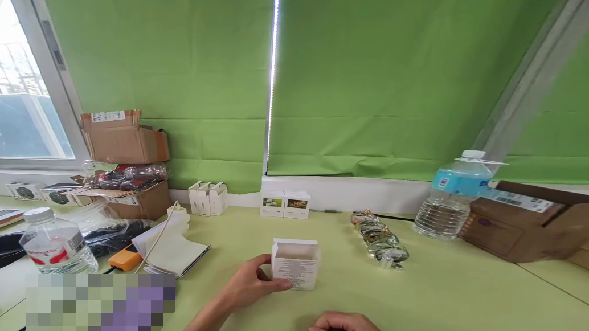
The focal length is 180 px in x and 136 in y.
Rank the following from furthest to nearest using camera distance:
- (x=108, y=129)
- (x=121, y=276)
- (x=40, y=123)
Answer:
(x=40, y=123) > (x=108, y=129) > (x=121, y=276)

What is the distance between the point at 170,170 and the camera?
1.927ft

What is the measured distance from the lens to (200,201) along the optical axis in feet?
1.731

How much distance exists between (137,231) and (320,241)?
50.3 centimetres

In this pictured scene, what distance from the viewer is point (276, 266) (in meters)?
0.323

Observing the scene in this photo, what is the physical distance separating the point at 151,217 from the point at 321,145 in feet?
2.246

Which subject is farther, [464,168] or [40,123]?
[40,123]

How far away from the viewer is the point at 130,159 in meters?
0.451

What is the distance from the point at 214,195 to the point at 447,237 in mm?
701

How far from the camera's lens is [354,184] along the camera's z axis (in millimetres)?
701

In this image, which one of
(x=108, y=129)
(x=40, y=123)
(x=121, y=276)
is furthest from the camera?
(x=40, y=123)

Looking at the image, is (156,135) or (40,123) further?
(40,123)

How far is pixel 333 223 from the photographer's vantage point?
2.018 feet

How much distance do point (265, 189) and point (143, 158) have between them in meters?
0.421

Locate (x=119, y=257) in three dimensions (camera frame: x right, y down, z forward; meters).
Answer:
(-0.382, 0.274, 0.303)

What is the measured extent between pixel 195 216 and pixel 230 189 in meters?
0.173

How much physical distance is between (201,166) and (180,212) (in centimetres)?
23.7

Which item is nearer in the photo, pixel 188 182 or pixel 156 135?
pixel 156 135

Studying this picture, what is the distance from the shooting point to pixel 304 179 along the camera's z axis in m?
0.666

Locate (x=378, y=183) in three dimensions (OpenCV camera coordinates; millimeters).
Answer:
(275, 86, 716)

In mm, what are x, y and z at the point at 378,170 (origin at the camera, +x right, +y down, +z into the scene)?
(302, 28, 785)

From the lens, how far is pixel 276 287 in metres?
0.304

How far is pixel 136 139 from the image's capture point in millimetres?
437
